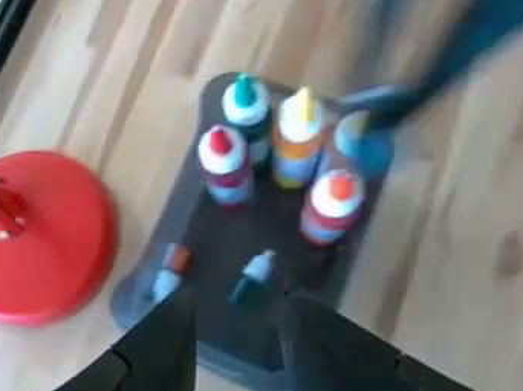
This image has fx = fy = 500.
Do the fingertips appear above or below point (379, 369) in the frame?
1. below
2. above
2
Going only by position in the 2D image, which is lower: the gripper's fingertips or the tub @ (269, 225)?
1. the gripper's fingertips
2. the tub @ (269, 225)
1
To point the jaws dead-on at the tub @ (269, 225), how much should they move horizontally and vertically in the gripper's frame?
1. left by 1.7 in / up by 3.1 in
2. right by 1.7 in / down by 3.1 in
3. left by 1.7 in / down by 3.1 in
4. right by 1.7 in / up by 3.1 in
2
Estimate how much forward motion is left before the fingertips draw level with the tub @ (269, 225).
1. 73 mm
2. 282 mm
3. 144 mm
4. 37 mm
2
